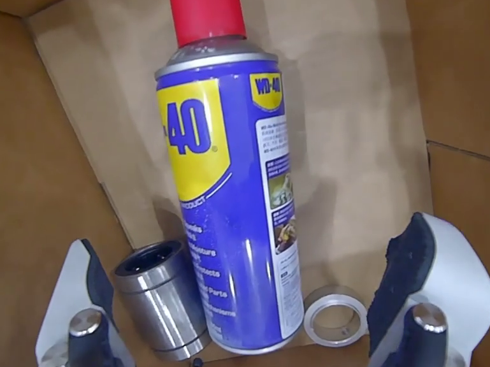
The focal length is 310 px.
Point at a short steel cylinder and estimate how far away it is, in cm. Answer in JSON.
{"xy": [158, 299], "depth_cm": 19.0}
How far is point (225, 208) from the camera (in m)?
0.147
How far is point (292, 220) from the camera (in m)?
0.169
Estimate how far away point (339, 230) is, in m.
0.217
